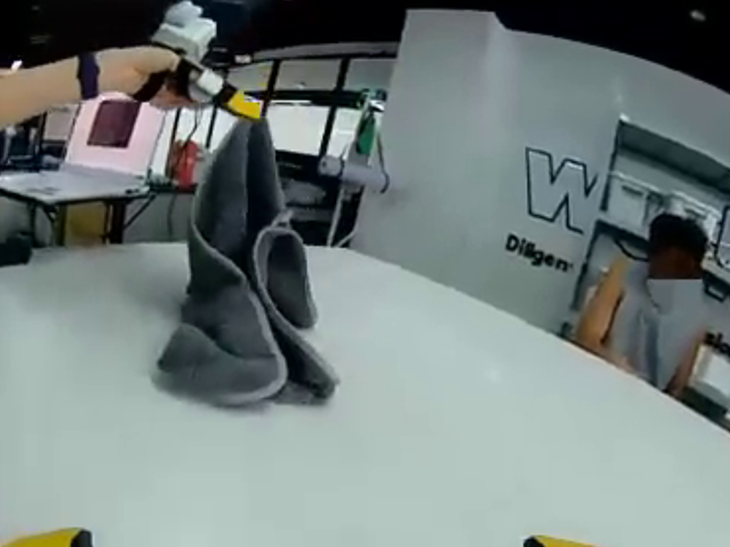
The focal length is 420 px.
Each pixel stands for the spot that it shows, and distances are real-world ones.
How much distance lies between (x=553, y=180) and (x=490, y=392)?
7.431ft

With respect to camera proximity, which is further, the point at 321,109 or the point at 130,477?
the point at 321,109

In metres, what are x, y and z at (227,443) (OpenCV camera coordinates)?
(-0.111, 0.137, 0.302)

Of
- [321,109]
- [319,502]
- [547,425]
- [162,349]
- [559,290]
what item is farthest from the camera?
[321,109]

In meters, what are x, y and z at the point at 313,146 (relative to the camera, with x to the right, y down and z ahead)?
(-0.474, -1.269, 3.962)

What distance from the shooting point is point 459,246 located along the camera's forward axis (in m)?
2.729

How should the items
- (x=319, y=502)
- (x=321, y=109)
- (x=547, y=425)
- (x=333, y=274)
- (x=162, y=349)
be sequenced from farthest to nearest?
(x=321, y=109)
(x=333, y=274)
(x=547, y=425)
(x=162, y=349)
(x=319, y=502)

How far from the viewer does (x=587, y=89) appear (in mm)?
2286

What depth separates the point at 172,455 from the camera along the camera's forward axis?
10.46 inches

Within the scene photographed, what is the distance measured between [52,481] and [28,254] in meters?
0.560

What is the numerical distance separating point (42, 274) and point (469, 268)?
248.4cm

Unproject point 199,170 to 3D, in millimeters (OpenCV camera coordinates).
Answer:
(-1039, -699, 2479)

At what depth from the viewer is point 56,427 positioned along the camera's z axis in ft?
0.792

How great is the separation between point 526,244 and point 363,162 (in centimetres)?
117.6

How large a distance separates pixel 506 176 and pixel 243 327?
8.220ft

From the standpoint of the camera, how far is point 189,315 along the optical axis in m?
0.453

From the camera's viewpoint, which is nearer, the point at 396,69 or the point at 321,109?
the point at 396,69

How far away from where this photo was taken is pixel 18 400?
0.249 meters

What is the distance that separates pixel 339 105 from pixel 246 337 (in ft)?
12.463

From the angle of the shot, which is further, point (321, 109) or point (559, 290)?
point (321, 109)

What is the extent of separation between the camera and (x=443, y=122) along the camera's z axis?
9.065 feet

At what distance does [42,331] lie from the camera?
0.369 m

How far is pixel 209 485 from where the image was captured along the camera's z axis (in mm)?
251
